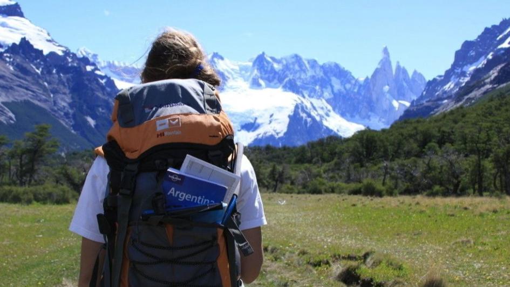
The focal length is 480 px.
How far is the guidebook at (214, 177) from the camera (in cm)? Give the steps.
Edges: (185, 156), (236, 192)
Real size parallel to the image plane: about 31.9 cm
Apparent size = sqrt((236 - 185)^2 + (192 - 156)^2) = 62 px
Distance = focal length * real size / apparent size = 480 * 31.9 / 62 = 247.0 cm
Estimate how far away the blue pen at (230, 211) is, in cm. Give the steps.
Edges: (236, 195), (224, 225)
Real size parallel to the image plane: about 17.9 cm
Apparent size = sqrt((236 - 224)^2 + (225 - 195)^2) = 32 px
Distance = focal length * real size / apparent size = 480 * 17.9 / 32 = 268.5 cm
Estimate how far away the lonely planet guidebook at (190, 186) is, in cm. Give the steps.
Edges: (163, 180), (223, 201)
Real size parallel to the image plane: about 32.0 cm
Apparent size = sqrt((223 - 163)^2 + (201 - 180)^2) = 64 px
Distance = focal length * real size / apparent size = 480 * 32.0 / 64 = 240.0 cm
